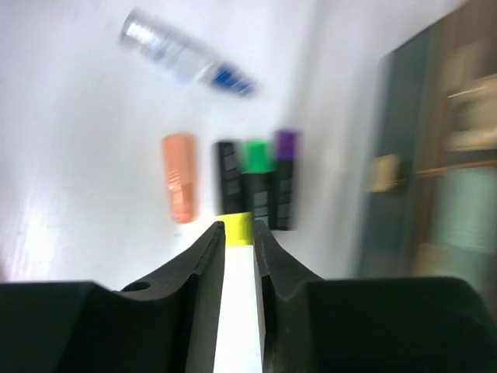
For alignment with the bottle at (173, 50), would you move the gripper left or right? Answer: left
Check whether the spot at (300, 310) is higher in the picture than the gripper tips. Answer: no
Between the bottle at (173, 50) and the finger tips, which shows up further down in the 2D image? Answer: the finger tips
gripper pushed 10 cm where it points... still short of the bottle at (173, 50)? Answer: yes
